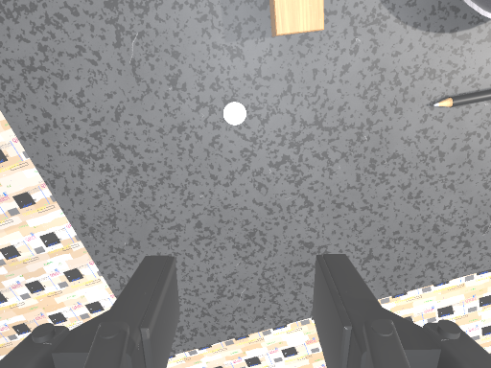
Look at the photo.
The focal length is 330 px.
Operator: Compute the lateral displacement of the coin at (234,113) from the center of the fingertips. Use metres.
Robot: Something like 0.009 m left.
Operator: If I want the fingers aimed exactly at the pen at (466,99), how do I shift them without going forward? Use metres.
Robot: 0.200 m right and 0.044 m up to line up with the pen at (466,99).
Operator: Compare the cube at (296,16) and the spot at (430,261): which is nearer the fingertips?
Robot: Nearer: the cube at (296,16)
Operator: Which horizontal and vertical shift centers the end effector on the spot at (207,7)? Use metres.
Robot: 0.031 m left and 0.118 m up should do it.
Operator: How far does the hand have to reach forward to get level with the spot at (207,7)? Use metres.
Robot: It's 0.214 m.
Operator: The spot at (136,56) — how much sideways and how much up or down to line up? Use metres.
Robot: Needs 0.094 m left and 0.080 m up to point at the spot at (136,56).
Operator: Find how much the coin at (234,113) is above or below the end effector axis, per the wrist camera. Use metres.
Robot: Roughly 0.031 m up.
